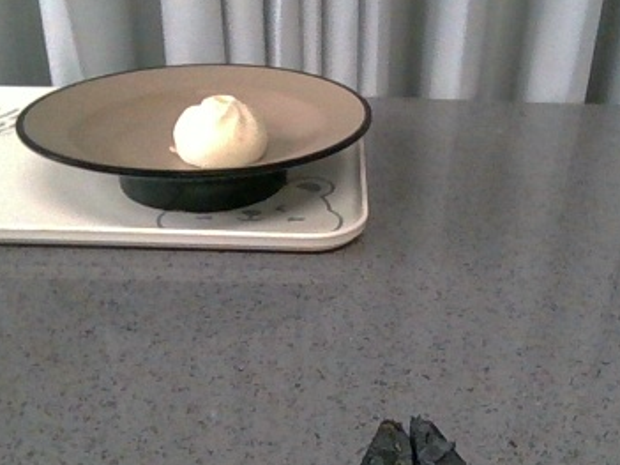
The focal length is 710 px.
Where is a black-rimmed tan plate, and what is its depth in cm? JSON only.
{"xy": [110, 122], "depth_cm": 49.6}
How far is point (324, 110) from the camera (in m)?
0.511
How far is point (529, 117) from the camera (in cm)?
63.8
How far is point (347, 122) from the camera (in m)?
0.468
